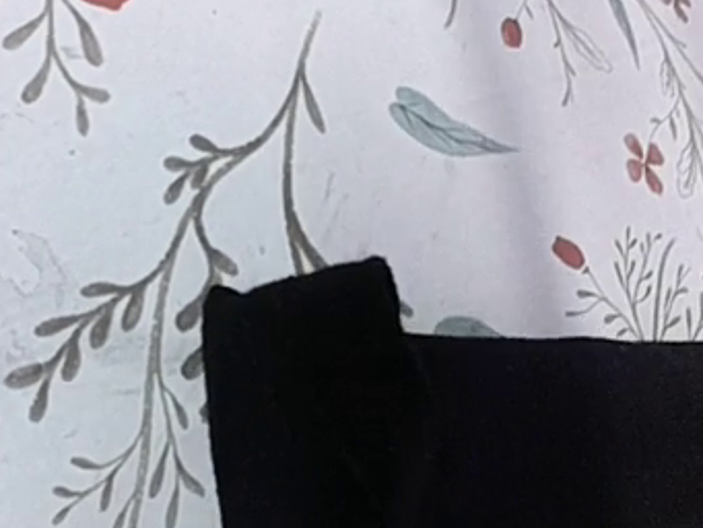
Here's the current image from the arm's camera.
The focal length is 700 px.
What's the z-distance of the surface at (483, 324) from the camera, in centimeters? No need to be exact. 12 centimeters.
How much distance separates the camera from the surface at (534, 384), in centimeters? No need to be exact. 12 centimeters.
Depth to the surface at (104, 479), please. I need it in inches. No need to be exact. 4 inches.
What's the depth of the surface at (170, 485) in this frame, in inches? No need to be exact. 4 inches.
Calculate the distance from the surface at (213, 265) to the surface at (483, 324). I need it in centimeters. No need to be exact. 5 centimeters.
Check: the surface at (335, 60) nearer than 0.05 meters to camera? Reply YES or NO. NO.
